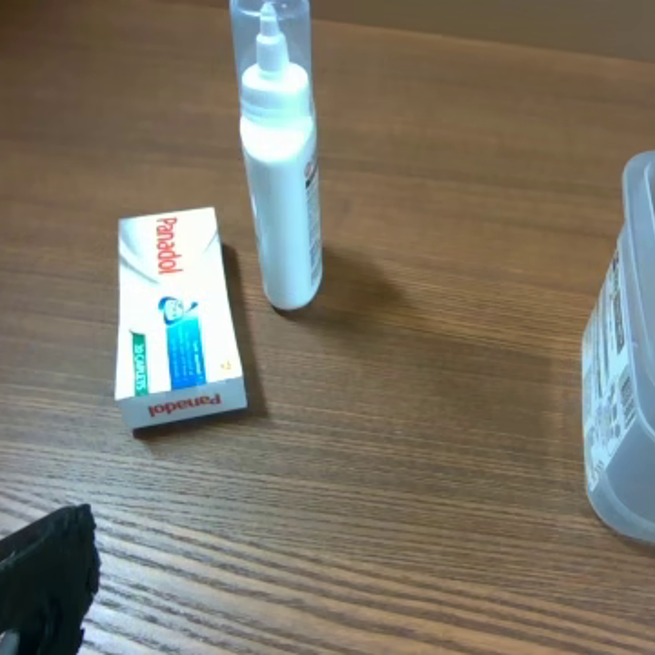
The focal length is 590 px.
Input: Would the white box at pixel (179, 366) sit on the right once the photo is rotated through 180 degrees?
a: yes
b: no
Output: a
Input: Does the white box at pixel (179, 366) fall inside the right half of the frame?
a: no
b: yes
Output: a
